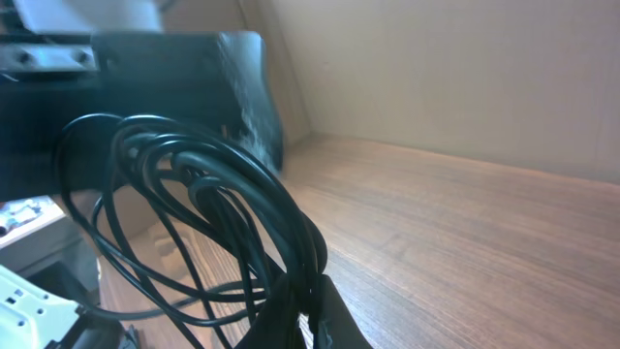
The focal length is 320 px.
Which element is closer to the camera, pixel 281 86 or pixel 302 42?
pixel 302 42

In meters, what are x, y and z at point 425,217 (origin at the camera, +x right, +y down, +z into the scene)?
(0.223, 0.082, 0.588)

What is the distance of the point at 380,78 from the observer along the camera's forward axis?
80.4cm

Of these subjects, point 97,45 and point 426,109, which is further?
point 426,109

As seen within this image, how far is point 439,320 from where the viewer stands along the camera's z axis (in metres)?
0.409

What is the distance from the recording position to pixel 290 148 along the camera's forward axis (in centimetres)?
110.8

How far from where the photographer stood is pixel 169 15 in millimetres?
851

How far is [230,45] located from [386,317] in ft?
1.366

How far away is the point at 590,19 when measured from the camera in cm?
44.9

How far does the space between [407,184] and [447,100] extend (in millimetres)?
205

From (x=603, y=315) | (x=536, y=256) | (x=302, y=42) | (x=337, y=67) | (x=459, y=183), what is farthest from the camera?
(x=302, y=42)

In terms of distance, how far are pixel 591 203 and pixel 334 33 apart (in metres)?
0.670

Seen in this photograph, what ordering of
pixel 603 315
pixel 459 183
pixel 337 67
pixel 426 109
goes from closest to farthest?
pixel 603 315
pixel 459 183
pixel 426 109
pixel 337 67

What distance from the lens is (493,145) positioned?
658 millimetres

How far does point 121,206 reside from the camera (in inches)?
33.98

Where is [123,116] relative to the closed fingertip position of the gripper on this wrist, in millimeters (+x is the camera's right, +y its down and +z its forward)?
(-85, -61, 50)

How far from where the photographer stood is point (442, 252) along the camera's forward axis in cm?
50.3

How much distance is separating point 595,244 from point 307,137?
0.855m

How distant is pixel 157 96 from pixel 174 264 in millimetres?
655

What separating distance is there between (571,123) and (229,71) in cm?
62.0

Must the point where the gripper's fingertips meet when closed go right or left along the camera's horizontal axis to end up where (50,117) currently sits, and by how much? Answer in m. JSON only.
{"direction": "left", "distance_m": 0.109}

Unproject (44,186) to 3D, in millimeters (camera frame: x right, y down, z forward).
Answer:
(-116, 6, 137)

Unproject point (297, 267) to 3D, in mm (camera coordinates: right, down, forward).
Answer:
(-3, 27, 91)

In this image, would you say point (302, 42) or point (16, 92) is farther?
point (302, 42)

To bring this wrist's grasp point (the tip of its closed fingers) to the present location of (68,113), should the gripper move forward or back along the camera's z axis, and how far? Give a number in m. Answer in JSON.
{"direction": "forward", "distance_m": 0.041}

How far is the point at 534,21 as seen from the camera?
1.640 ft

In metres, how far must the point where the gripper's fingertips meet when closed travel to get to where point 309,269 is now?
0.008
